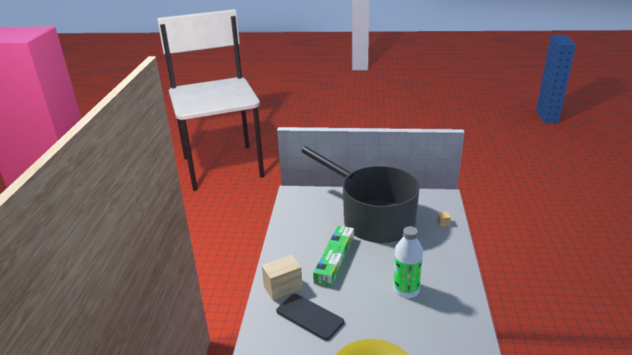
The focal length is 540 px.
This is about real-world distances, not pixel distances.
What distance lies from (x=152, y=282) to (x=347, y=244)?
557 mm

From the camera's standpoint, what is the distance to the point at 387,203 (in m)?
1.527

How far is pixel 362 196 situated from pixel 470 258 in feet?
1.154

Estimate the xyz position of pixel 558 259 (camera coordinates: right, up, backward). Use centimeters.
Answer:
(107.3, -36.4, -238.6)

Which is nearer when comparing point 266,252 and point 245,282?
point 266,252

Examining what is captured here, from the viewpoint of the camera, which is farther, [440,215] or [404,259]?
[440,215]

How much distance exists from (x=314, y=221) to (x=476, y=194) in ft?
5.307

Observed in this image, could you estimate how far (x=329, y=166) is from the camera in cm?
149.1

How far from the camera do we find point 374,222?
1.352 m

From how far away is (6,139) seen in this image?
252.2 centimetres

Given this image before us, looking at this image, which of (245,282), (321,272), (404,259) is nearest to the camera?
(404,259)

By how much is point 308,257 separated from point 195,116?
1609mm

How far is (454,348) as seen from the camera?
1087 mm

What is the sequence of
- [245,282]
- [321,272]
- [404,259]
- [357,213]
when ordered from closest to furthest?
[404,259]
[321,272]
[357,213]
[245,282]

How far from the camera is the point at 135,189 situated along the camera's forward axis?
1.354 meters

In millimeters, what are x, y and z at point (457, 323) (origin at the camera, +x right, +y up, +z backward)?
(300, -310, -1142)

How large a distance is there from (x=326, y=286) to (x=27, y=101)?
184.7cm

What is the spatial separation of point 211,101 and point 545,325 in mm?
1910

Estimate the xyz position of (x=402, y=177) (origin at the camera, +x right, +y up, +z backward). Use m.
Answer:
(0.237, -0.001, -1.476)

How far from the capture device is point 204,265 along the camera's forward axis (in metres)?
2.428

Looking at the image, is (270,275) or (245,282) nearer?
(270,275)

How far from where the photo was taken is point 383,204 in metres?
1.525

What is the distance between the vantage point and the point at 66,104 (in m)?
2.564
